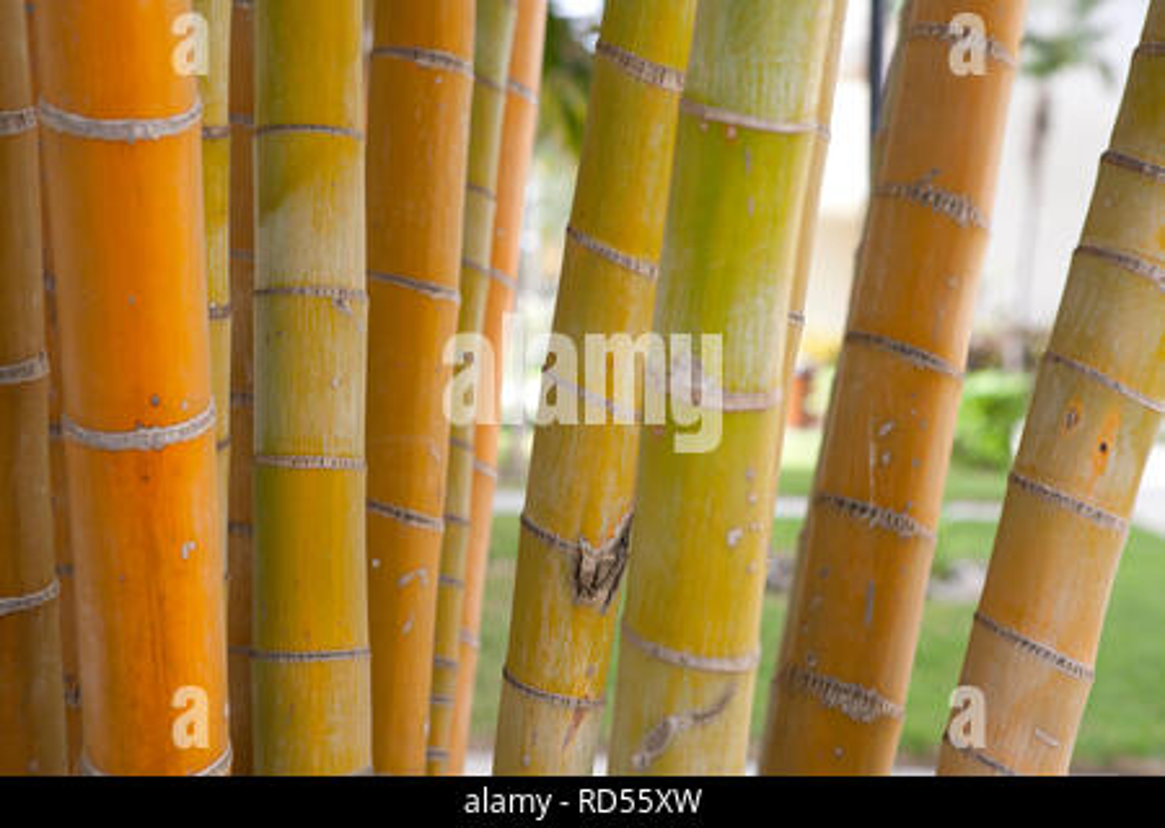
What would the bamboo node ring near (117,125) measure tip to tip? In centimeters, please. 7.0 cm
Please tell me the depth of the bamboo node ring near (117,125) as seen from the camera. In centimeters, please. 82.4 cm
